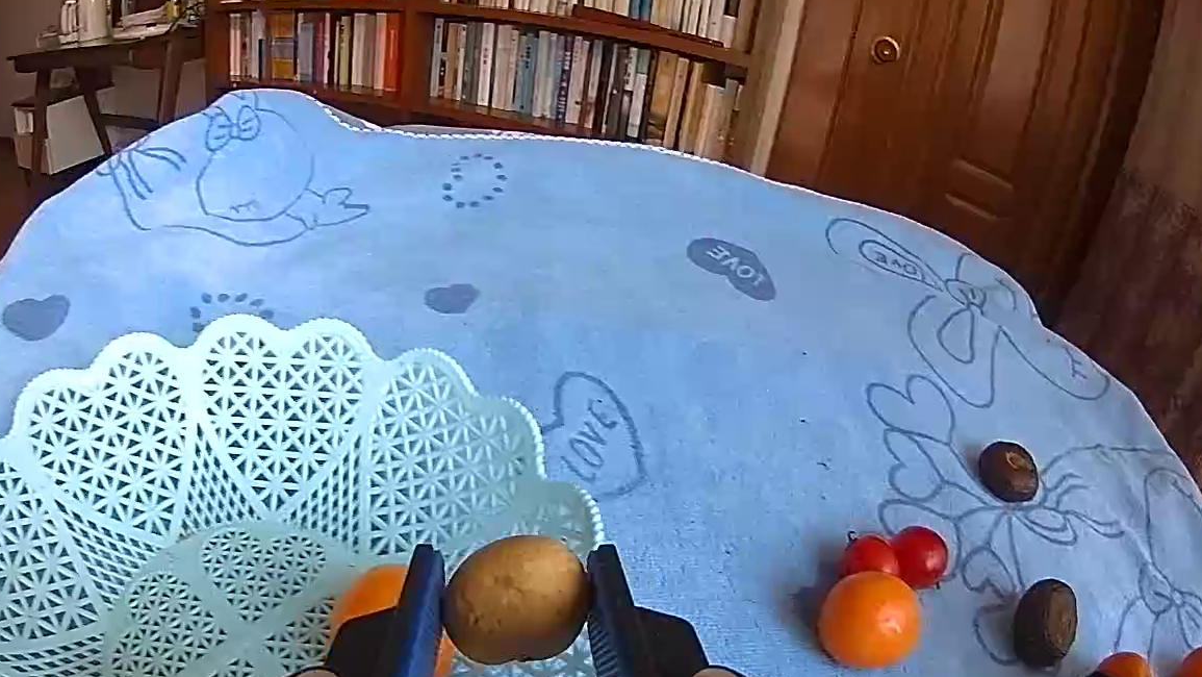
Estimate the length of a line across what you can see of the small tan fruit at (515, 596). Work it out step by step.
Real span ~ 2.3 cm
Edge pixels: (508, 537), (523, 658)
Span in pixels = sqrt((523 - 508)**2 + (658 - 537)**2) = 122 px
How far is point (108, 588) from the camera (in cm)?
18.8
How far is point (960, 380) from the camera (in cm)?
36.4
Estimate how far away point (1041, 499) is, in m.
0.28
